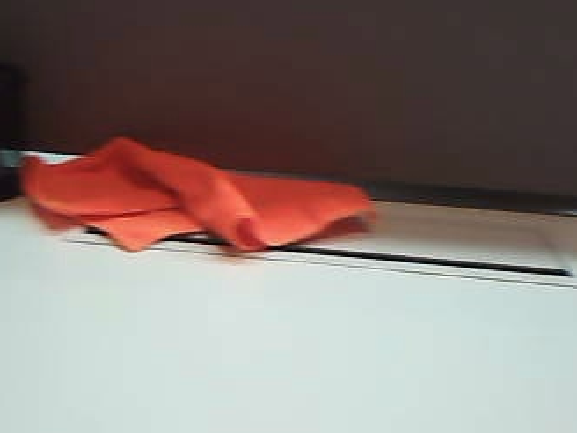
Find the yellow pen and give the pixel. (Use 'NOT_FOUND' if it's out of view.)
NOT_FOUND
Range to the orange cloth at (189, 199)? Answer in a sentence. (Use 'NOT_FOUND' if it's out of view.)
It's roughly 64.6 cm from the lens.
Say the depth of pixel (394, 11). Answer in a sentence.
The depth is 66.5 cm.
